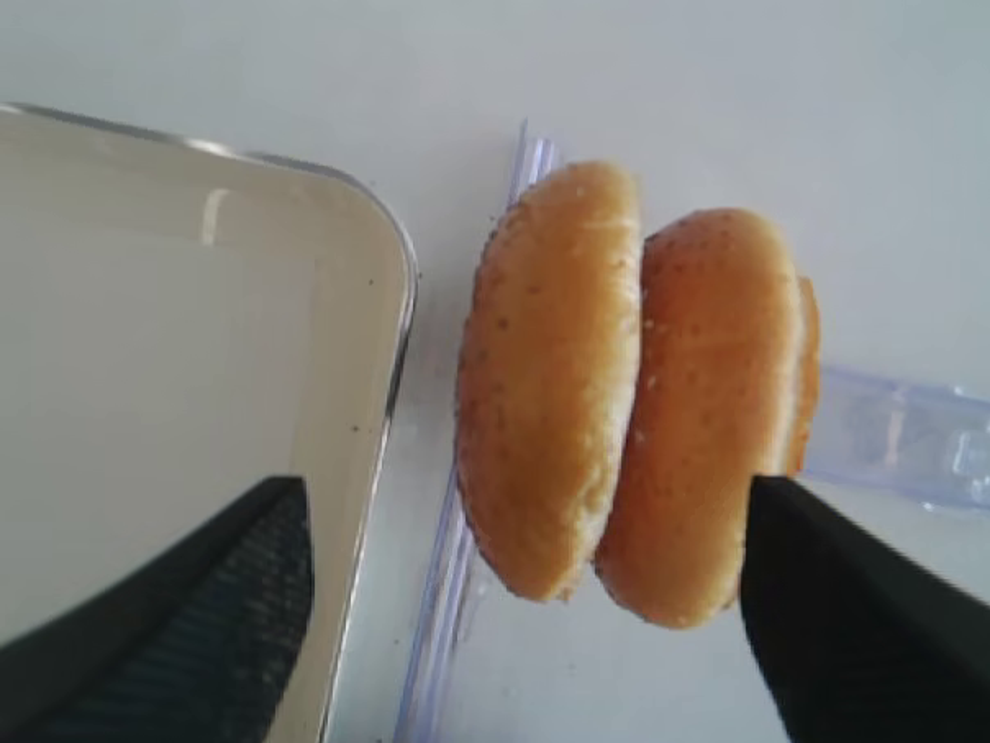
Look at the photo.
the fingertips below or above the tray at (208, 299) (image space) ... below
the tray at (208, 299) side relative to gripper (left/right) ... left
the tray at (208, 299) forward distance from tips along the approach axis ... 12 cm
